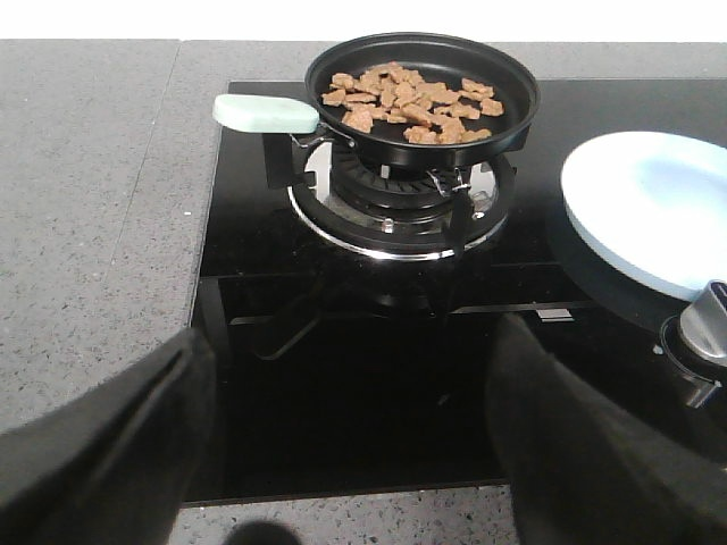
nearer of point column 342, row 132 and point column 124, row 450: Point column 124, row 450
measured depth of point column 574, row 402: 0.086 metres
direct distance point column 484, row 508–point column 685, row 459: 0.229 metres
greater camera distance (point column 484, row 508, point column 685, row 459): Point column 484, row 508
depth at point column 163, row 294: 0.365 metres
camera-to-point column 489, row 148 distance: 0.350 metres
